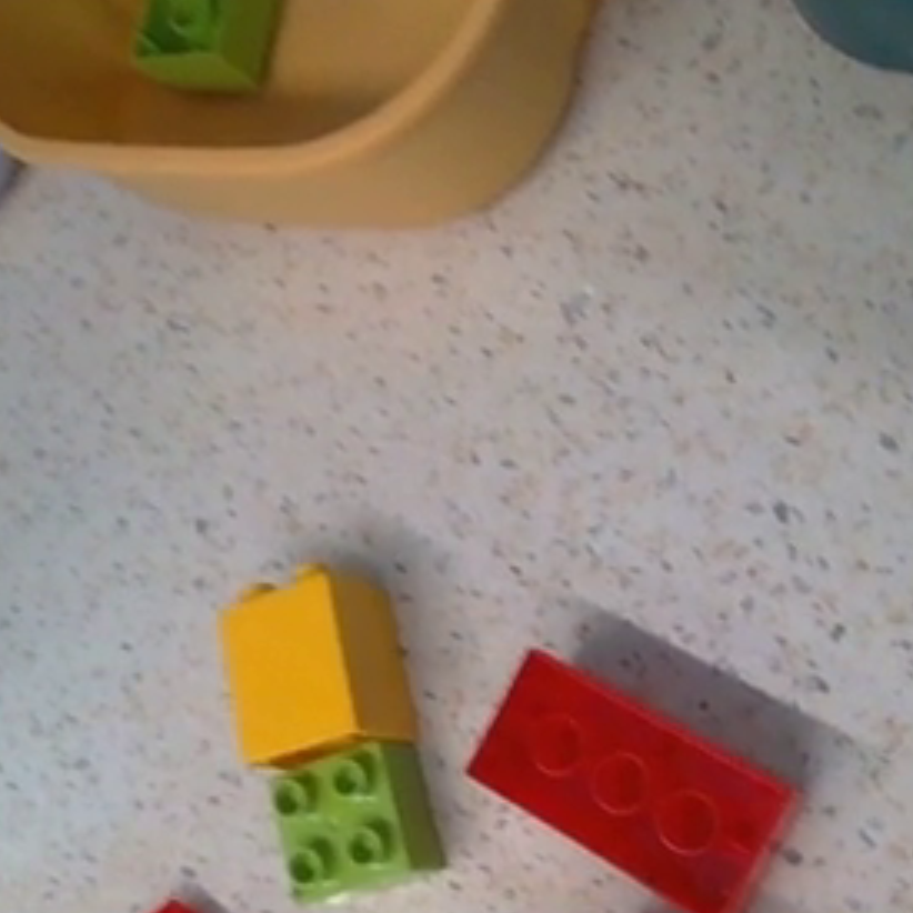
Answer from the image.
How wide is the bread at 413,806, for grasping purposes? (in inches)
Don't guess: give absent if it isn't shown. absent
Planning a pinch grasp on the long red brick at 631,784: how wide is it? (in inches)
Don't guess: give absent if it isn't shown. 1.2
